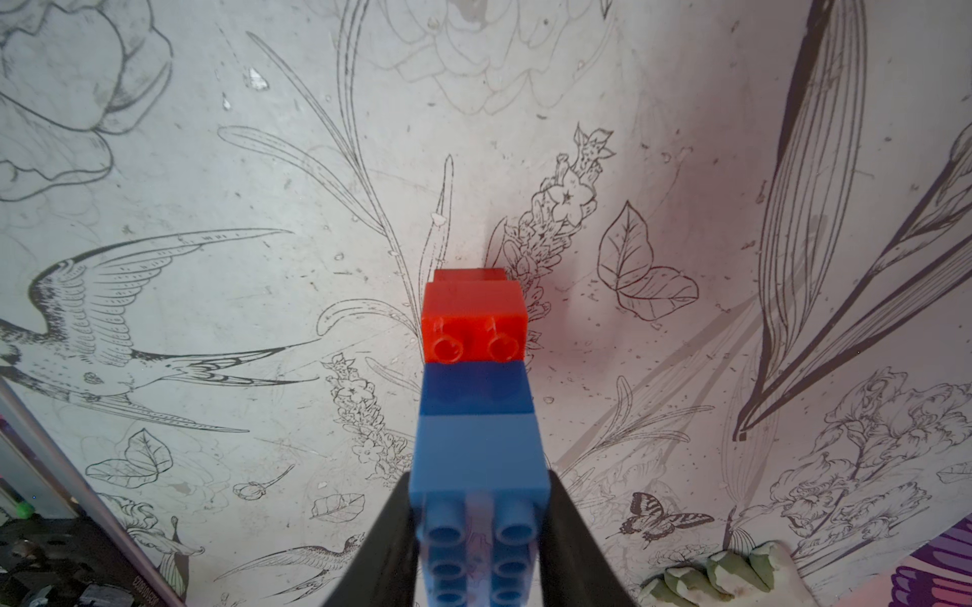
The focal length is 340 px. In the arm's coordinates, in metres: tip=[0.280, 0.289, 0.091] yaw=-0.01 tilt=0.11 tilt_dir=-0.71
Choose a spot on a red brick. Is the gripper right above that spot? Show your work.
Red brick: at (474, 325)
Where the gripper would land: (479, 492)
Error right in the image ≈ 0.001 m
Error up in the image ≈ 0.034 m
Image right, in the arm's axes = (cos(yaw), sin(yaw)) = (cos(-0.01), sin(-0.01)) = (1.000, -0.010)
Image up, in the arm's axes = (-sin(yaw), cos(yaw)) = (0.010, 1.000)
Move = error right × image right + error up × image up = 0.001 × (1.000, -0.010) + 0.034 × (0.010, 1.000) = (0.001, 0.034) m
New position = tip + move = (0.280, 0.289) + (0.001, 0.034) = (0.281, 0.323) m
Length of the move = √(0.001² + 0.034²) = 0.034 m
Lined up (within 0.02 m)? 0.034 ≥ 0.02, so no
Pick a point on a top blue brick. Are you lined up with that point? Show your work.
Top blue brick: at (479, 451)
Where the gripper would land: (479, 492)
Error right in the image ≈ 0.000 m
Error up in the image ≈ 0.018 m
Image right, in the arm's axes = (cos(yaw), sin(yaw)) = (cos(-0.01), sin(-0.01)) = (1.000, -0.010)
Image up, in the arm's axes = (-sin(yaw), cos(yaw)) = (0.010, 1.000)
Move = error right × image right + error up × image up = 0.000 × (1.000, -0.010) + 0.018 × (0.010, 1.000) = (0.000, 0.018) m
New position = tip + move = (0.280, 0.289) + (0.000, 0.018) = (0.280, 0.307) m
Length of the move = √(0.000² + 0.018²) = 0.018 m
Lined up (within 0.02 m)? 0.018 < 0.02, so yes
